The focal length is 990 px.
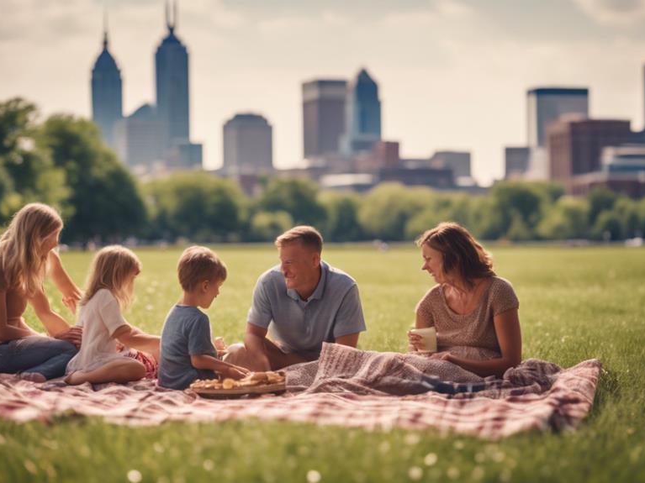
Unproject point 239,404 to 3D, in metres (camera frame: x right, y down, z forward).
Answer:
(-0.57, 1.13, 6.83)

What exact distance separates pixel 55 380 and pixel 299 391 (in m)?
2.04

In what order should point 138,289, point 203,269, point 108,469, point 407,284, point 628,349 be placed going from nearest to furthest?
point 108,469
point 203,269
point 628,349
point 138,289
point 407,284

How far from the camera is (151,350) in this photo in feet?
27.7

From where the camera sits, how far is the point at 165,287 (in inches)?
802

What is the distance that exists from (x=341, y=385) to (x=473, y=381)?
104 centimetres

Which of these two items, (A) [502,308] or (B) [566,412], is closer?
(B) [566,412]

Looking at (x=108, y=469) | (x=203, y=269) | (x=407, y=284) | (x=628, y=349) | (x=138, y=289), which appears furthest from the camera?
(x=407, y=284)

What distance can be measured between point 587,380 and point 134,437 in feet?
12.1

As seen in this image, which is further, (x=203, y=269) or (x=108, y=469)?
(x=203, y=269)

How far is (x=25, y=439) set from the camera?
566cm

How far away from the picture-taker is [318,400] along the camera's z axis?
6845mm

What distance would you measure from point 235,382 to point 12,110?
56.4m

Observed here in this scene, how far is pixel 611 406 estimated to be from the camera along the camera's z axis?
23.5 ft

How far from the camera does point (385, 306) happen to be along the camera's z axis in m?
17.7

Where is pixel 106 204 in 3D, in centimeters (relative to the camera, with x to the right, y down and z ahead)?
(-1589, -272, 7249)

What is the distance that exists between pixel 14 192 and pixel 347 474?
53.3 meters

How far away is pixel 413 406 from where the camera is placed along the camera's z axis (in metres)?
6.64

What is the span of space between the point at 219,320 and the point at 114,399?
6.93 m

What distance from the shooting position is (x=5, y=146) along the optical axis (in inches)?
2340

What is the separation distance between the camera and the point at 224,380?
23.7 feet

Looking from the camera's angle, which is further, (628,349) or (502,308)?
(628,349)

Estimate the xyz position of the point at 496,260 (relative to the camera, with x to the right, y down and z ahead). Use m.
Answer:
(8.87, 0.99, 50.78)
